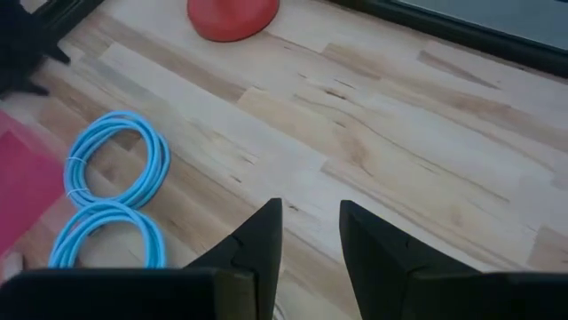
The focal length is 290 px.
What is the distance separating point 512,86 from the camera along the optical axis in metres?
0.343

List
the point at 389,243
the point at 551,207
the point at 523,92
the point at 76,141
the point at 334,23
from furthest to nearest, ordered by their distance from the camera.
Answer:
the point at 334,23 → the point at 76,141 → the point at 523,92 → the point at 551,207 → the point at 389,243

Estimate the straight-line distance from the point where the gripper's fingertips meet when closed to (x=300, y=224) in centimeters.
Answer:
21.4

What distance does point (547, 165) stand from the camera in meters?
0.302

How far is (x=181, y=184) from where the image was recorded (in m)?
0.359

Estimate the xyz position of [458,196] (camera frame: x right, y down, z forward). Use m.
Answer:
(0.185, 0.037, 0.303)

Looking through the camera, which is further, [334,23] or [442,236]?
[334,23]

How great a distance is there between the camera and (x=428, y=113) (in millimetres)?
346

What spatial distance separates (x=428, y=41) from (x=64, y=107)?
1.793 ft

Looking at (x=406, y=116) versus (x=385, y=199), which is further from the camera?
(x=406, y=116)

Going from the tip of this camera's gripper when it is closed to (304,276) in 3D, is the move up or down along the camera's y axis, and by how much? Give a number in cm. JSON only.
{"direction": "down", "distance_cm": 9.9}

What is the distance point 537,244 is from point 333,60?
309mm

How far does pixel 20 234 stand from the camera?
1.196 feet

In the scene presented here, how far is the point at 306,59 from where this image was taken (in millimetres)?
407

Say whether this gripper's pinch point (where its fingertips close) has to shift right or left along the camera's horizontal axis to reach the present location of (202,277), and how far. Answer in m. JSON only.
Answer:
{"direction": "left", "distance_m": 0.020}

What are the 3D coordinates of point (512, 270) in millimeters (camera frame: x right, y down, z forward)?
(219, 104, 272)

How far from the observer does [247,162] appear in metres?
0.357

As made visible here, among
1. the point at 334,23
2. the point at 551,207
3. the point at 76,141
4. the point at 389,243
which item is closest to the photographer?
the point at 389,243

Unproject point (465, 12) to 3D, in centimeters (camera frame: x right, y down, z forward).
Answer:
(26.1, -21.4, 40.9)

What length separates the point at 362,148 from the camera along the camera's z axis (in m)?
0.342

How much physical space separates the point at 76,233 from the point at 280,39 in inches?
14.42

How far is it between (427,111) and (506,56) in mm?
127

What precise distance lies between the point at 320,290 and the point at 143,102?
13.89 inches

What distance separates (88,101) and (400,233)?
1.663 ft

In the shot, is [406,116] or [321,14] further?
[321,14]

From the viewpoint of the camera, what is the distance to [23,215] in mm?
366

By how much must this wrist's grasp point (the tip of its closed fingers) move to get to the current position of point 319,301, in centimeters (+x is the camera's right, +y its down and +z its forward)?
(2.5, 12.0, 17.5)
